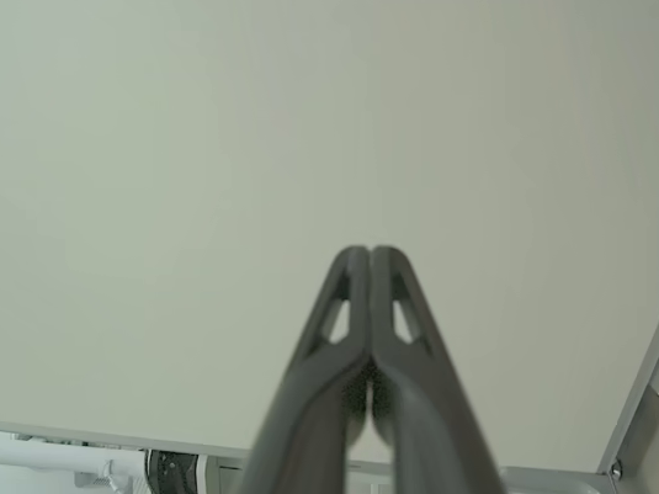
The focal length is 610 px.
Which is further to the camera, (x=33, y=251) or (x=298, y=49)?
(x=33, y=251)

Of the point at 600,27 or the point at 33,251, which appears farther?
the point at 33,251

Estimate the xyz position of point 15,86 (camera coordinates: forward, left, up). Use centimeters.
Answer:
(73.6, 37.2, 19.0)

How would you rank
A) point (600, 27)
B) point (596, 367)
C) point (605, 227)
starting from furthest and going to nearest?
point (596, 367)
point (605, 227)
point (600, 27)

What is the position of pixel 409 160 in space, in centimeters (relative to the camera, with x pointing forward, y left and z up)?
(74.3, -9.8, 10.6)

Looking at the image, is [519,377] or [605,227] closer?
[605,227]

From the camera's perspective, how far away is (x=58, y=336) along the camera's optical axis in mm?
928

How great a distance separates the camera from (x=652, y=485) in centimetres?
95.5

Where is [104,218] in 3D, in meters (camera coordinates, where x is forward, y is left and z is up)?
(0.819, 0.297, 0.037)

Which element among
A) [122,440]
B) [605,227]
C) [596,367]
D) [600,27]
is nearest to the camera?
[600,27]

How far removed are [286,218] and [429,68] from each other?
266 millimetres

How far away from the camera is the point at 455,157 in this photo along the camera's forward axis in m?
0.736

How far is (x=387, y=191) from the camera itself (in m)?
0.766

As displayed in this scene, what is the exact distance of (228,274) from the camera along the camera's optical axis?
2.783 ft

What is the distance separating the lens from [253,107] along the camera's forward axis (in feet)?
2.381

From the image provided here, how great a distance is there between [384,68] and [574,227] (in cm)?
32.5

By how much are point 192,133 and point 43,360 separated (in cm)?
45.9

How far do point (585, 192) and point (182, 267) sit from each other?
54.5 centimetres

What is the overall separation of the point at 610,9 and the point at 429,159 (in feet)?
0.861

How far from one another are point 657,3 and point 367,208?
40.9 cm

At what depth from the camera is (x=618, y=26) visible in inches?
25.26

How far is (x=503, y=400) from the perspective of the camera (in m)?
0.934

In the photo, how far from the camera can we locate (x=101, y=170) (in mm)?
783
